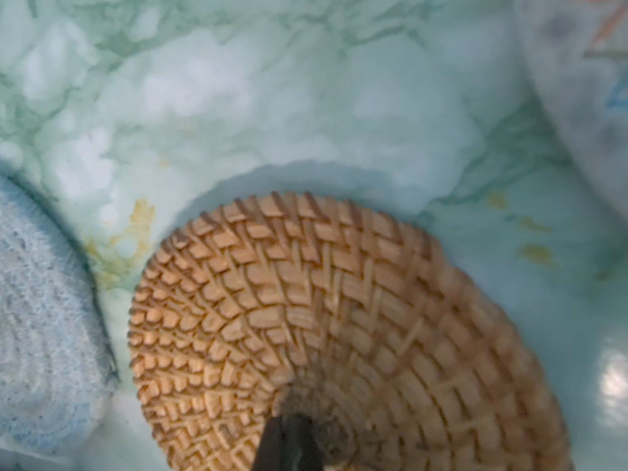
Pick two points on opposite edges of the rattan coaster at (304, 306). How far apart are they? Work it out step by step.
Real size ≈ 10.3 cm
Edge pixels: (131, 317), (568, 451)
Apparent size = √((568 − 131)² + (451 − 317)²) = 457 px
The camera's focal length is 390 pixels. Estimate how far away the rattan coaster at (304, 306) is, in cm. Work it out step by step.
Distance = focal length × real size ÷ apparent size = 390 × 10.3 ÷ 457 = 8.8 cm
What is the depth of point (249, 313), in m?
0.092
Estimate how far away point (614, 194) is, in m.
0.061
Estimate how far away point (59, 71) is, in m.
0.101
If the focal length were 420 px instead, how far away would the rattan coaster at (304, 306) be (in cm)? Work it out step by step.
Distance = focal length × real size ÷ apparent size = 420 × 10.3 ÷ 457 = 9.5 cm
